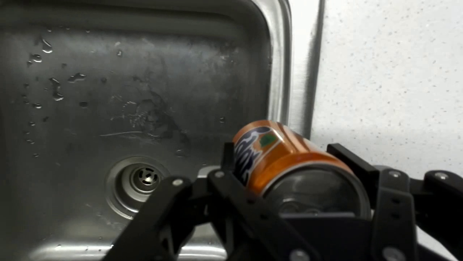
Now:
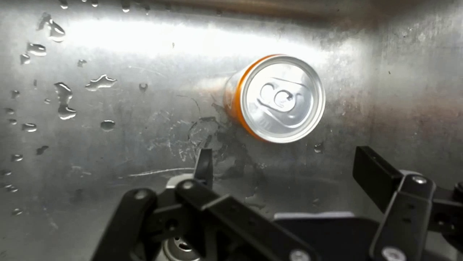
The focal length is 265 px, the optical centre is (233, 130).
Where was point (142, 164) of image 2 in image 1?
[107, 128]
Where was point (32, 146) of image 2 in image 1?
[39, 117]
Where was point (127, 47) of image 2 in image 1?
[91, 55]
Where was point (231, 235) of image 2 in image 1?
on the gripper
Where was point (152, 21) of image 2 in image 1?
[105, 38]
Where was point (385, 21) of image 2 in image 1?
[252, 39]
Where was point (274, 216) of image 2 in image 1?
[196, 163]
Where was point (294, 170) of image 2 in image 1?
[207, 134]
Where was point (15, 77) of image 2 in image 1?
[25, 75]
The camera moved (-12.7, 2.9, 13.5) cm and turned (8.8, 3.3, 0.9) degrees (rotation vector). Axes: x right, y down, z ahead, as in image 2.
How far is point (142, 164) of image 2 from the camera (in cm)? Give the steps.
In image 1: (107, 128)
Lens distortion: small
Corrected for the turn = (107, 128) rotated by (-8.8, -3.3, -0.9) degrees = (86, 172)
Parallax in x = 86 - 142 = -56 px
Pixels from centre = 86 - 233 = -147 px
Depth = (focal length * move right - pixels from centre * move ahead) / parallax = (265 * (-12.7) - (-147) * 13.5) / (-56) = (-3365.5 - (-1984.5)) / (-56) = -1381 / (-56) = 24.7 cm
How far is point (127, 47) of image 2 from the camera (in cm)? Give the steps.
In image 1: (91, 55)
Lens distortion: small
Corrected for the turn = (91, 55) rotated by (-8.8, -3.3, -0.9) degrees = (75, 98)
Parallax in x = 75 - 127 = -52 px
Pixels from centre = 75 - 233 = -158 px
Depth = (focal length * move right - pixels from centre * move ahead) / parallax = (265 * (-12.7) - (-158) * 13.5) / (-52) = (-3365.5 - (-2133)) / (-52) = -1232.5 / (-52) = 23.7 cm
